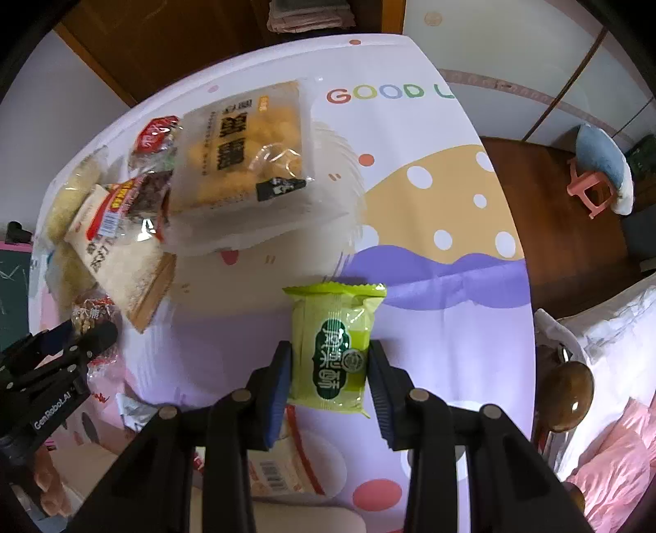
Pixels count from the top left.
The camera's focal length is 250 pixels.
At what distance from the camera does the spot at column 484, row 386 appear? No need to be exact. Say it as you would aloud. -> twelve centimetres
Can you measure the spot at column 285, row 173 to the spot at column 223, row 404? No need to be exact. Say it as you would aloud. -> ten centimetres
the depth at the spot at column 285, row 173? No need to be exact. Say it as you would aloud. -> eleven centimetres
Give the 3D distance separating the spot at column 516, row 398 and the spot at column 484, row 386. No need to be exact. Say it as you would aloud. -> three centimetres
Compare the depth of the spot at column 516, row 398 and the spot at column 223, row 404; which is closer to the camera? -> the spot at column 223, row 404
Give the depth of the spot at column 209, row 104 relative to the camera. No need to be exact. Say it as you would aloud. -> twelve centimetres
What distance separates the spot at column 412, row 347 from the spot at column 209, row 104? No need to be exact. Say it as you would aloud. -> twenty centimetres
